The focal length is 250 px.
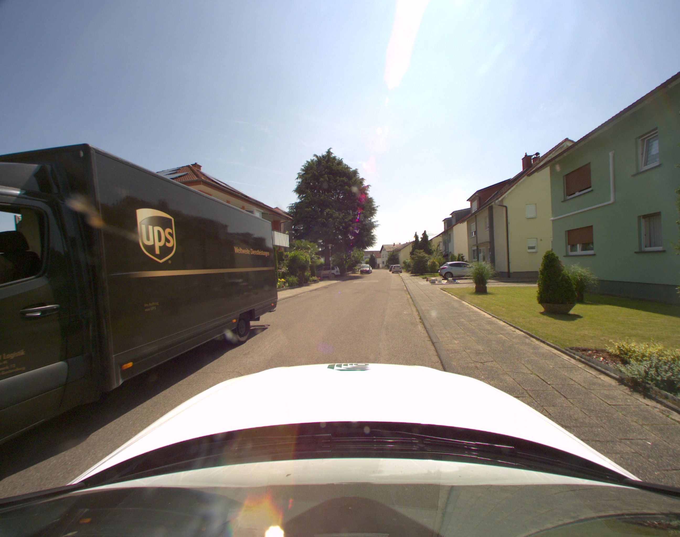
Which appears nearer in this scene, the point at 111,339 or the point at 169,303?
the point at 111,339

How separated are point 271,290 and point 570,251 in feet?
47.5

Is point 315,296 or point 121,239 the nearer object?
point 121,239

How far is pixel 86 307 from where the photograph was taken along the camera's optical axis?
8.01 ft

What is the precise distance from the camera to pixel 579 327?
17.2 feet

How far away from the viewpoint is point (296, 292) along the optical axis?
16.5 m

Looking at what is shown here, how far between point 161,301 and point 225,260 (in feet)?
5.22

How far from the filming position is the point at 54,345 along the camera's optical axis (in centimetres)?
221

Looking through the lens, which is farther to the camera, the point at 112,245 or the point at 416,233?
the point at 416,233

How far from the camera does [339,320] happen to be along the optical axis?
23.7 feet

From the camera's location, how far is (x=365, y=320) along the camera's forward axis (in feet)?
24.0

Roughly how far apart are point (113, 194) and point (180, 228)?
892 millimetres

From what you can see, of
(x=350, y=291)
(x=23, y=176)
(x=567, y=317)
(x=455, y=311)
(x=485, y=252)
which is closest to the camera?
(x=23, y=176)

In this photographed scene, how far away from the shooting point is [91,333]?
96.5 inches

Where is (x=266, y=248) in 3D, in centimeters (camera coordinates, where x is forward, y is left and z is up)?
(645, 199, 46)

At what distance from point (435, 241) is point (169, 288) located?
5496 cm

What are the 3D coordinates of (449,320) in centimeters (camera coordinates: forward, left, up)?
(669, -277, -139)

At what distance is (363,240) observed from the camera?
33.8 metres

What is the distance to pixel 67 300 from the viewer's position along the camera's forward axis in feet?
7.55

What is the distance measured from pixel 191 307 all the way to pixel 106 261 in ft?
4.37

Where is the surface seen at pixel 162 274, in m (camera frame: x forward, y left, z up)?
(3.23, 2.32, -0.09)

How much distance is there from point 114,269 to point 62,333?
2.45 ft

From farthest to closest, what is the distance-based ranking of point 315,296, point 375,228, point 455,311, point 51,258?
point 375,228, point 315,296, point 455,311, point 51,258
